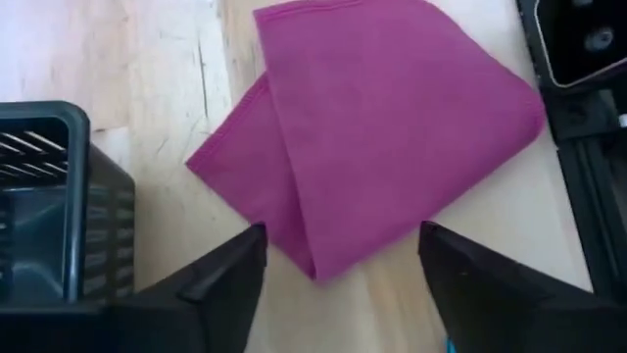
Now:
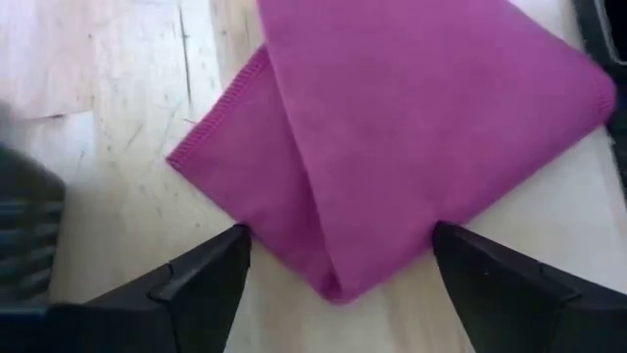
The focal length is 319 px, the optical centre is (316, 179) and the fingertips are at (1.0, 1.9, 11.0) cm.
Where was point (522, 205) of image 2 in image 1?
[479, 205]
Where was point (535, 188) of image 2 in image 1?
[488, 191]
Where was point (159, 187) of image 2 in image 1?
[181, 188]
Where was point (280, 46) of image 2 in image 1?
[278, 75]
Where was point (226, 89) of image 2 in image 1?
[236, 107]
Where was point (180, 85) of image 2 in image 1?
[199, 104]
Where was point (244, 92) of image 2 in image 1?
[250, 109]
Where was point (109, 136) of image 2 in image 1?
[141, 147]
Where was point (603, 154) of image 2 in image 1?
[550, 160]
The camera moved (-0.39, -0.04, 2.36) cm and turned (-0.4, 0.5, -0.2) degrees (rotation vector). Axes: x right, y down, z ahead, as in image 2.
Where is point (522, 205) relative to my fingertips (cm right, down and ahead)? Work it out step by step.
In image 1: (479, 205)
Lens distortion: small
With the camera's turn undone = (479, 205) rotated by (0.4, -0.5, 0.2) degrees = (475, 203)
Disparity in x = 475 − 522 = -47 px
Pixels from centre = 475 − 316 = 159 px
Depth = (focal length × move right − pixels from centre × move ahead) ÷ disparity = (319 × (-0.39) − 159 × 2.36) ÷ (-47) = (-124.41 − 375.24) ÷ (-47) = -499.65 ÷ (-47) = 10.6 cm
Right of the camera = (x − centre x) × depth ÷ focal length = (522 − 316) × 10.6 ÷ 319 = 6.8 cm
Down from the camera = (y − centre y) × depth ÷ focal length = (205 − 179) × 10.6 ÷ 319 = 0.9 cm
From the fingertips = (right, down, depth) − fingertips = (6.8, 0.9, 10.6) − (1.0, 1.9, 11.0) = (5.8, -1.0, -0.4) cm
Would closing now pinch that exact spot? no
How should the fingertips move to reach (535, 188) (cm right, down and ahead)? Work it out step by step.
In image 1: (488, 191)
Lens distortion: small
With the camera's turn undone = (488, 191) rotated by (0.4, -0.5, 0.2) degrees = (484, 189)
Disparity in x = 484 − 535 = -51 px
Pixels from centre = 484 − 316 = 168 px
Depth = (focal length × move right − pixels from centre × move ahead) ÷ disparity = (319 × (-0.39) − 168 × 2.36) ÷ (-51) = (-124.41 − 396.48) ÷ (-51) = -520.89 ÷ (-51) = 10.2 cm
Right of the camera = (x − centre x) × depth ÷ focal length = (535 − 316) × 10.2 ÷ 319 = 7.0 cm
Down from the camera = (y − centre y) × depth ÷ focal length = (188 − 179) × 10.2 ÷ 319 = 0.3 cm
From the fingertips = (right, down, depth) − fingertips = (7.0, 0.3, 10.2) − (1.0, 1.9, 11.0) = (6.0, -1.6, -0.8) cm
Would closing now pinch that exact spot? no
